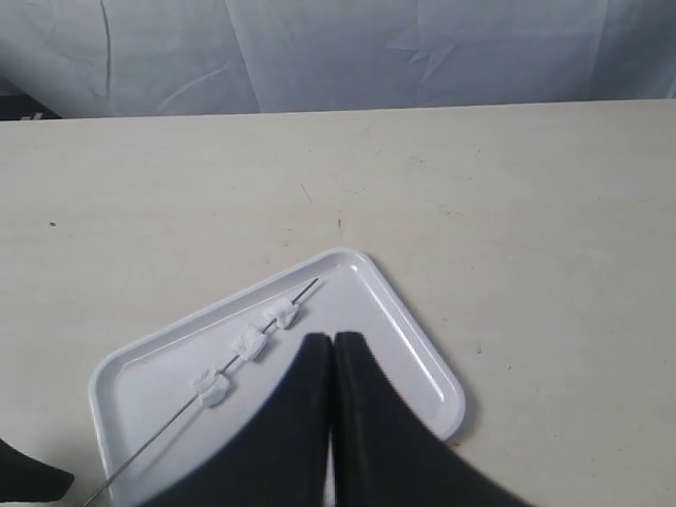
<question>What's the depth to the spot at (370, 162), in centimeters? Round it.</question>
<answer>59 centimeters</answer>
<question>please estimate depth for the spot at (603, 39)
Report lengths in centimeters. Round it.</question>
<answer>66 centimeters</answer>
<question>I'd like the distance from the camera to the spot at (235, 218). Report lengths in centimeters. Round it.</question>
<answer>55 centimeters</answer>
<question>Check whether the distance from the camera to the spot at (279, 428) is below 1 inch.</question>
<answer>no</answer>
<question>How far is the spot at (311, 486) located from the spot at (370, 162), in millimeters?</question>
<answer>536 millimeters</answer>
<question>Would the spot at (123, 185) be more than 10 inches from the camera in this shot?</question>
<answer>yes</answer>
